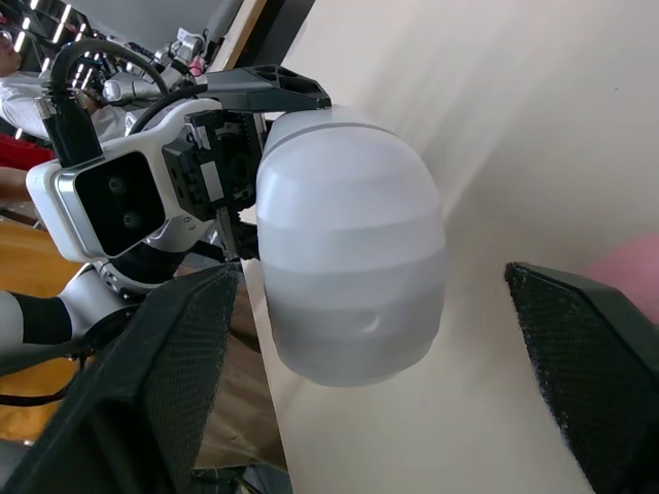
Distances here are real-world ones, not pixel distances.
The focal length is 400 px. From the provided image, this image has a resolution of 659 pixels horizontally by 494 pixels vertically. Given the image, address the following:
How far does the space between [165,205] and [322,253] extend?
14.1 centimetres

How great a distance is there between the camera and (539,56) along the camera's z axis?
0.189m

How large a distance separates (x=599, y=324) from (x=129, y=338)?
0.076 m

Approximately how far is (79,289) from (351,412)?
24.0 cm

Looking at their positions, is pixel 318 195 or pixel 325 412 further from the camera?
pixel 325 412

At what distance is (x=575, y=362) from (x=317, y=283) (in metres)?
0.051

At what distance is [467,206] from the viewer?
193mm

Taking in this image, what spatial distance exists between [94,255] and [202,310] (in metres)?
0.124

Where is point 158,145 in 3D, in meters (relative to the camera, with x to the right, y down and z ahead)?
(-0.082, -0.048, 0.188)

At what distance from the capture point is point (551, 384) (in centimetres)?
8.2

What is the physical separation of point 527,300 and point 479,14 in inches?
8.88

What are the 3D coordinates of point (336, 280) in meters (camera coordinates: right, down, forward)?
(0.001, 0.007, 0.083)

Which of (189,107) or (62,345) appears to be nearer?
(189,107)

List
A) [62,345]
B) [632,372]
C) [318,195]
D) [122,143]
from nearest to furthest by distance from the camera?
[632,372]
[318,195]
[122,143]
[62,345]

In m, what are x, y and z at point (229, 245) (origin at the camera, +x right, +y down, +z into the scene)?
(-0.056, -0.001, 0.218)

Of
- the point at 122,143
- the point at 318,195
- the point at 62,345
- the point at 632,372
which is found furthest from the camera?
the point at 62,345

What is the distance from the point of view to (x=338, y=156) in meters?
0.086

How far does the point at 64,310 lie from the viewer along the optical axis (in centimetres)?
31.8

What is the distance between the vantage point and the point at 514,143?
182mm

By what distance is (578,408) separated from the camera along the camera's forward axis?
0.073 meters

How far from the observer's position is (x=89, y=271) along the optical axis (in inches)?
12.80

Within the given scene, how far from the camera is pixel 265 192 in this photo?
0.302ft
